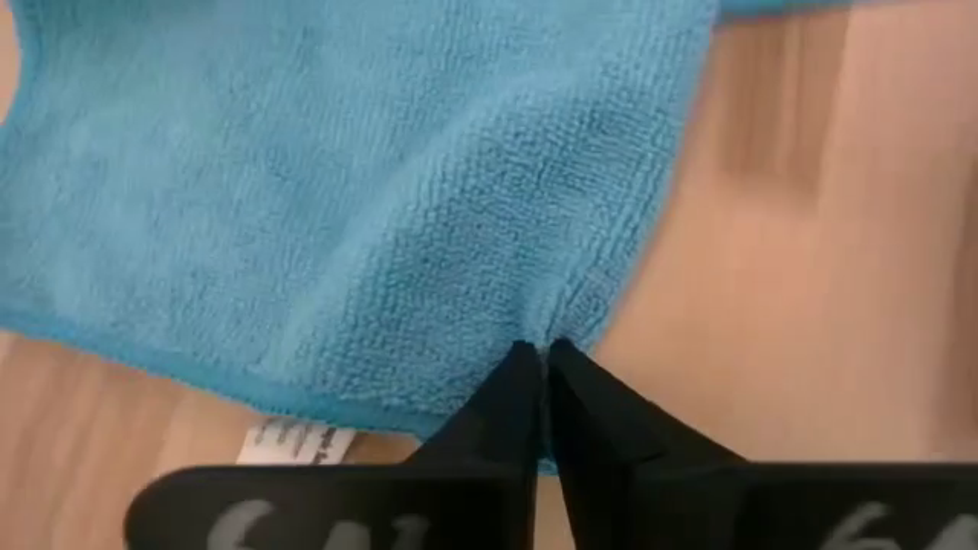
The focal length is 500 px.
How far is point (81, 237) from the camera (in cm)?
10.8
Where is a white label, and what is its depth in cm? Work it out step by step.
Pixel: (291, 443)
Opposite edges: (245, 440), (353, 440)
Size in the image = 353 - 245 = 108 px
Real size: about 2.2 cm
Distance from the camera = focal length * real size / size in the image = 500 * 2.2 / 108 = 10.2 cm
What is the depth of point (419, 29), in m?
0.111
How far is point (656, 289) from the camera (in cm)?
9.6
